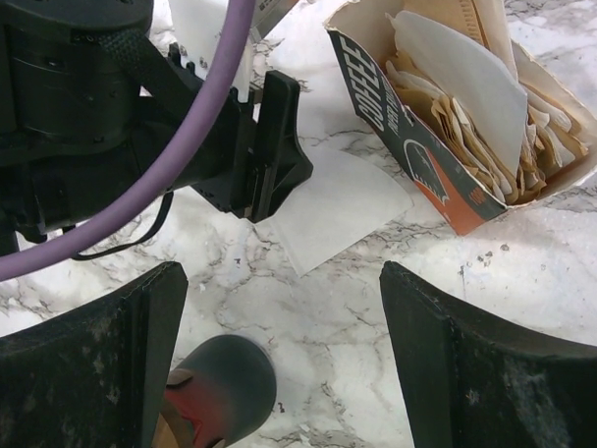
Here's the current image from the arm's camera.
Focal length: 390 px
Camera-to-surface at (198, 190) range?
27.2 centimeters
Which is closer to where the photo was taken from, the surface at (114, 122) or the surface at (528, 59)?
The surface at (114, 122)
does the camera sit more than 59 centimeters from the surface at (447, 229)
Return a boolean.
False
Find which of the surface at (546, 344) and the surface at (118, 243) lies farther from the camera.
The surface at (118, 243)
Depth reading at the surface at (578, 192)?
27.7 centimeters
